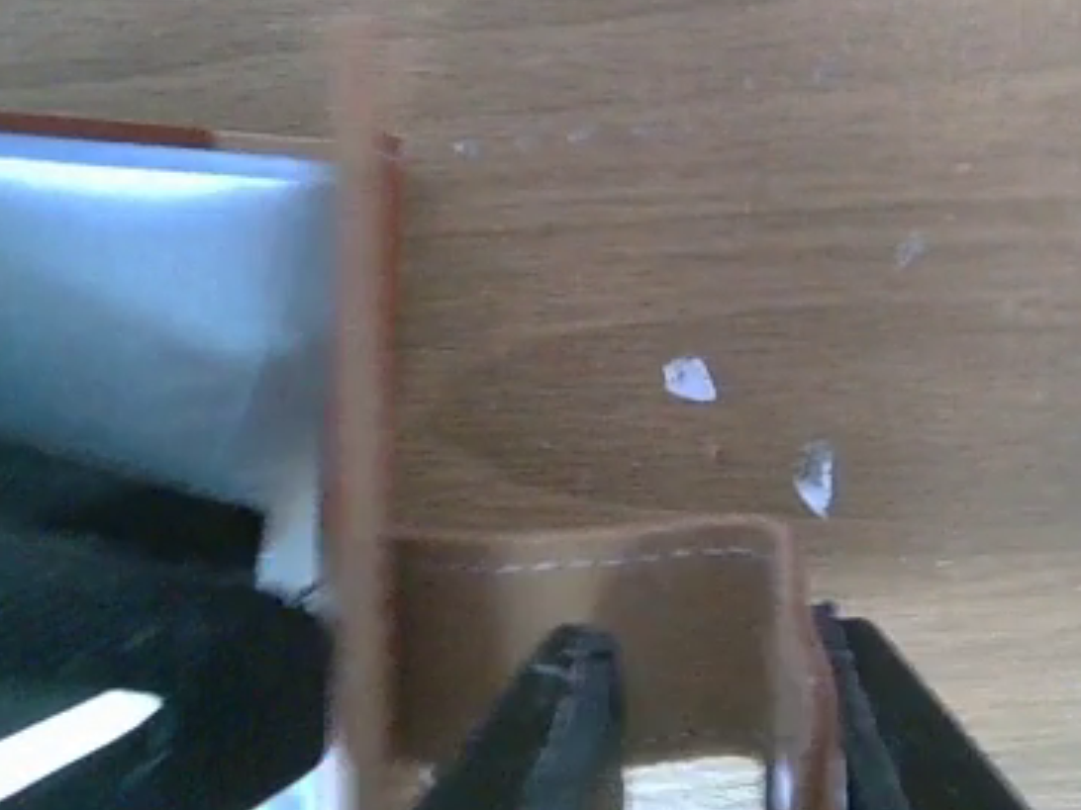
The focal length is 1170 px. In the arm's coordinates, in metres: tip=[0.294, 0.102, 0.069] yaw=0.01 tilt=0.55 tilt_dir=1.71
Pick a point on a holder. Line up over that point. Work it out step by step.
Holder: pixel (556, 648)
Going straight down, the gripper lands at: (748, 574)
Gap right in the picture ≈ -0.011 m
Gap up in the picture ≈ 0.006 m, after correcting for the viewing angle (in raw pixels, the point is below the landing spot)
Picture right, in the arm's axes = (cos(yaw), sin(yaw)) = (cos(0.01), sin(0.01)) = (1.000, 0.010)
Picture up, in the arm's axes = (-sin(yaw), cos(yaw)) = (-0.010, 1.000)
Move = gap right × picture right + gap up × picture up = -0.011 × (1.000, 0.010) + 0.006 × (-0.010, 1.000) = (-0.011, 0.006) m
Goal = tip + move = (0.294, 0.102) + (-0.011, 0.006) = (0.283, 0.108) m
Length of the move = √((-0.011)² + 0.006²) = 0.013 m
Lined up to begin with (within 0.02 m)? 0.013 < 0.02, so yes
